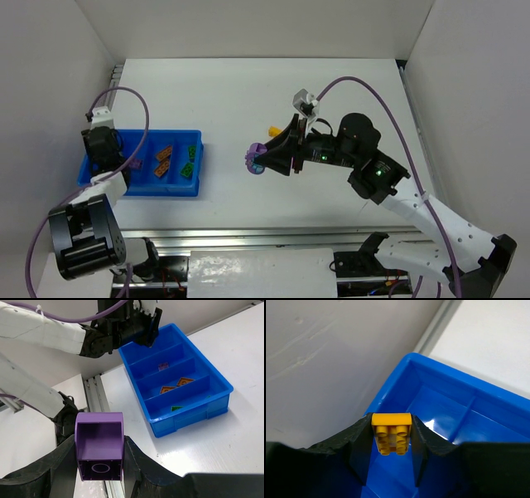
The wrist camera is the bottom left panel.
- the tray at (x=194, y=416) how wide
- Close to 0.198 m.
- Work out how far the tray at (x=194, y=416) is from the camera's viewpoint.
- 0.472 m from the camera.
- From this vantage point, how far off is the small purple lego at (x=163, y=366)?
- Maybe 0.626 m.
